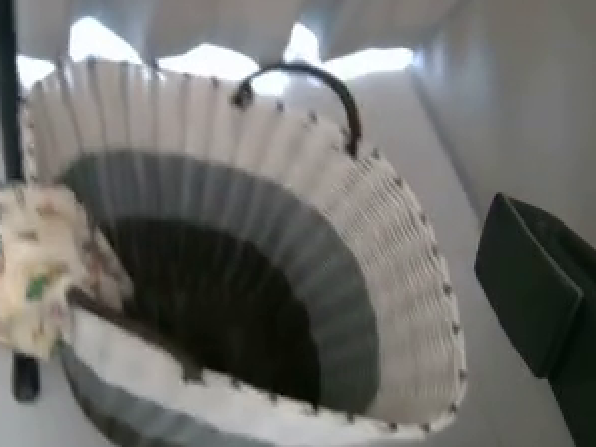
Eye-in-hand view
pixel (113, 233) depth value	95 cm.
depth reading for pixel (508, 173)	134 cm.
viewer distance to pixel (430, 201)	139 cm.
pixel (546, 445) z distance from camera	119 cm.
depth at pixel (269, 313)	99 cm.
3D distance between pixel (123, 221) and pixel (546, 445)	82 cm.
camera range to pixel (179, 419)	68 cm.
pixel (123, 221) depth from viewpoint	95 cm.
